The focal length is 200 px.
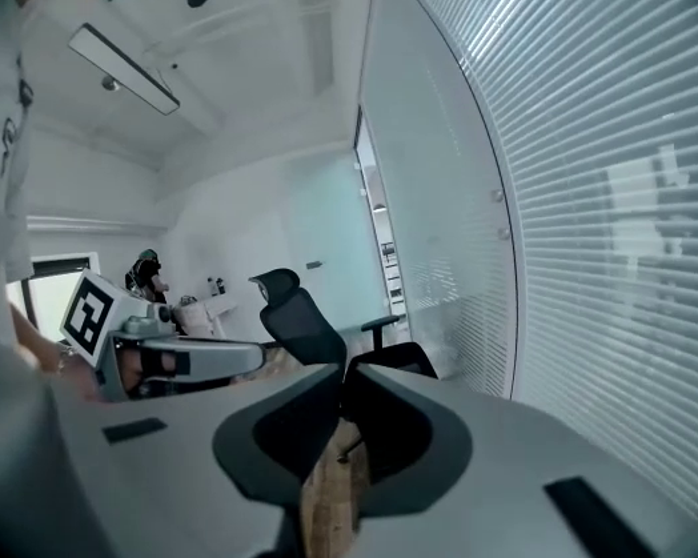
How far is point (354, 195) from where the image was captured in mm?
2369

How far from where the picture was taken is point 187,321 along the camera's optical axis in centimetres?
198.5

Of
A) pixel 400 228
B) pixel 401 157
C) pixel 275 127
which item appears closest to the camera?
pixel 401 157

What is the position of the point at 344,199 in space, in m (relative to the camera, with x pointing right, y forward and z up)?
(-0.061, 2.373, 0.991)

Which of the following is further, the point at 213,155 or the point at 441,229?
the point at 213,155

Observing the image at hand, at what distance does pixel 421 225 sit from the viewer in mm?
987

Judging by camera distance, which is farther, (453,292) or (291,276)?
(291,276)

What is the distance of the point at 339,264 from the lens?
2.478 meters

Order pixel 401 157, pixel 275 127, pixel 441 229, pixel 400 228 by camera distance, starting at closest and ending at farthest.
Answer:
pixel 441 229 → pixel 401 157 → pixel 400 228 → pixel 275 127

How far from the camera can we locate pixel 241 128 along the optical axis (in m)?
2.213

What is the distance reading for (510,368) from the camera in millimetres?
494

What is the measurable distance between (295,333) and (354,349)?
1556 millimetres

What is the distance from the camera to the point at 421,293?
1221 millimetres

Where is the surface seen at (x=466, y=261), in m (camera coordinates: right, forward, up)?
(0.435, 0.673, 0.061)

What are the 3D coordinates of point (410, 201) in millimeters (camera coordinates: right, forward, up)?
(346, 1043, 431)

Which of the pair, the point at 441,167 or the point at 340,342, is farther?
the point at 340,342

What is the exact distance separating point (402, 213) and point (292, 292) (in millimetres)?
837

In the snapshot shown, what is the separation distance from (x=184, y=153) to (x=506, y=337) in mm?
4007

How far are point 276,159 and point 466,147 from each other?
251.4cm

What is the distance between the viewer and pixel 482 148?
42.6 cm

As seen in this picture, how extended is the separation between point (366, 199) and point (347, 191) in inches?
10.61

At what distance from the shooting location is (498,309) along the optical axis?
53.8 centimetres

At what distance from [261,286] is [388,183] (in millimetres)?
1104
